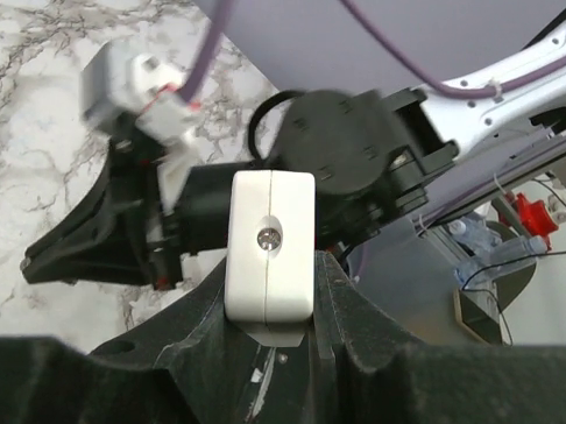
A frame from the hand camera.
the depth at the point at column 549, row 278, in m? The camera is 2.414 m from the point at column 549, row 278.
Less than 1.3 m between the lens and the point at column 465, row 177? yes
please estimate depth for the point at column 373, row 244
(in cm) It's 76.3 cm away.
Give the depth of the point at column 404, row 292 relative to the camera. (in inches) 30.0 in.
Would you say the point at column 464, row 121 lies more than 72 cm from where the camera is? no
